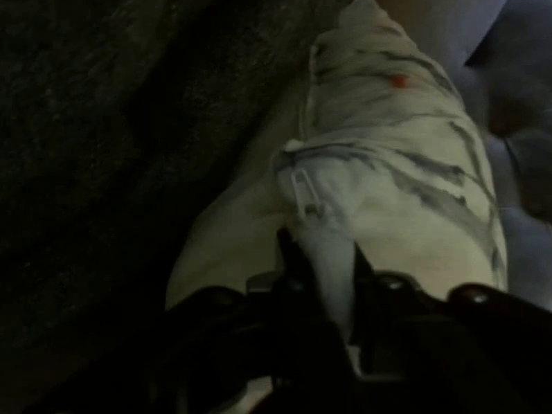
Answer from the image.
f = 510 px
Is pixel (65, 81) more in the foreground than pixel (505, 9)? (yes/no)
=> Yes.
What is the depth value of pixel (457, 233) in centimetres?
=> 19.5 centimeters.
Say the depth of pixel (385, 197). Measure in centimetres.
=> 18.6 centimeters.
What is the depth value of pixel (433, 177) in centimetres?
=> 20.2 centimeters.
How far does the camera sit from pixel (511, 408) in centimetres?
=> 8.1 centimeters.
